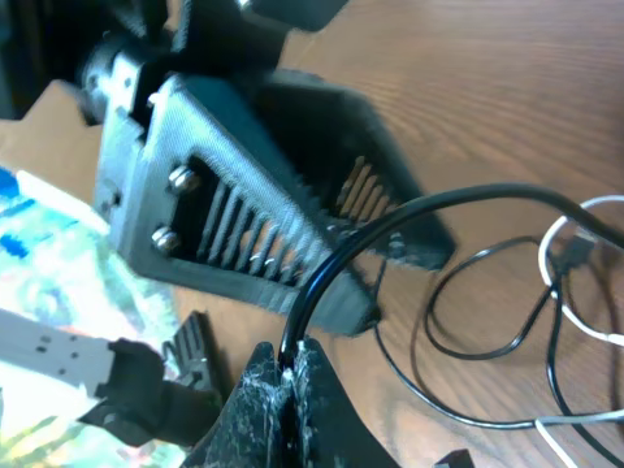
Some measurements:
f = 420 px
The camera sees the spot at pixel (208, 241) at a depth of 122 mm.
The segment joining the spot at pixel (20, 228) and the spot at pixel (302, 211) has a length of 992 mm.
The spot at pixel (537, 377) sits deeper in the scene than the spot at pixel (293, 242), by 187 mm.
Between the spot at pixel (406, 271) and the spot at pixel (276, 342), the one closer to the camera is the spot at pixel (406, 271).
